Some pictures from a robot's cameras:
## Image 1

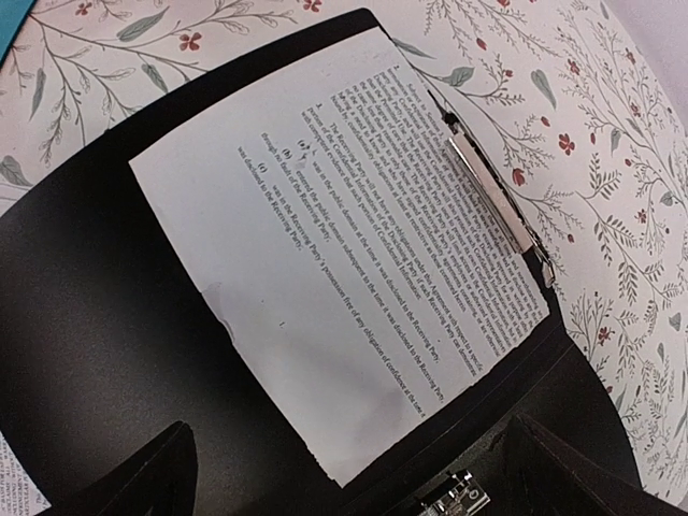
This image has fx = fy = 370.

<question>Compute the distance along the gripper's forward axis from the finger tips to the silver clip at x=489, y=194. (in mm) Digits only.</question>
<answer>105</answer>
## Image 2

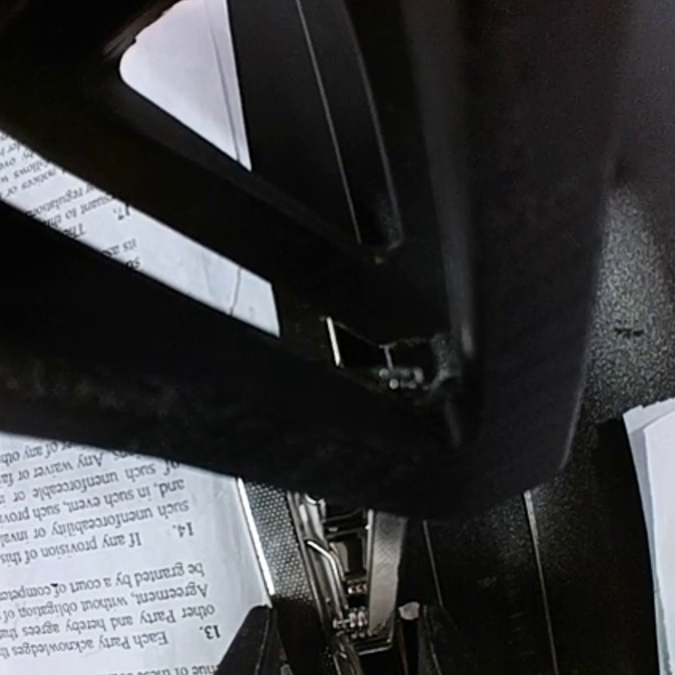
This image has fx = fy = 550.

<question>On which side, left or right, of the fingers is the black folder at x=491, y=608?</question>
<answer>right</answer>
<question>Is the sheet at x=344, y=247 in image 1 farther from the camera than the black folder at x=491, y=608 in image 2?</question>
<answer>yes</answer>
